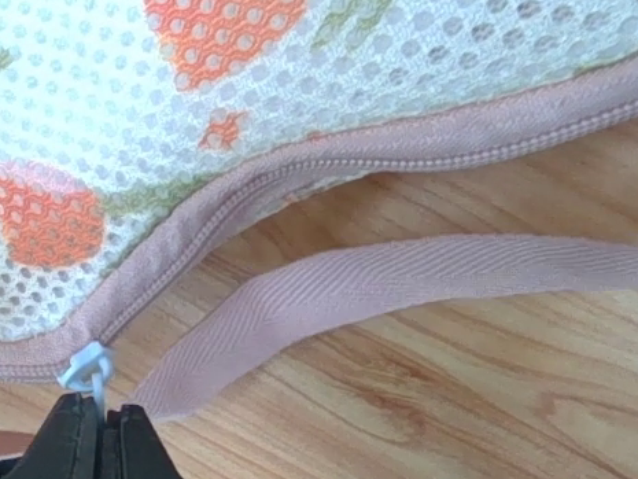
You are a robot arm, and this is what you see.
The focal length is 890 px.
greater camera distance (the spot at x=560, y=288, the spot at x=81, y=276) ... the spot at x=560, y=288
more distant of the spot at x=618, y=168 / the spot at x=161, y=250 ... the spot at x=618, y=168
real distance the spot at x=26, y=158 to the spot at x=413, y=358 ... 9 cm
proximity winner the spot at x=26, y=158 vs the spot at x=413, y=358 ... the spot at x=26, y=158
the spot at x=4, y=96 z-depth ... 13 cm
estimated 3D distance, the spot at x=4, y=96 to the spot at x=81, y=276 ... 3 cm
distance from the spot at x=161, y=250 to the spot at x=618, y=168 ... 8 cm
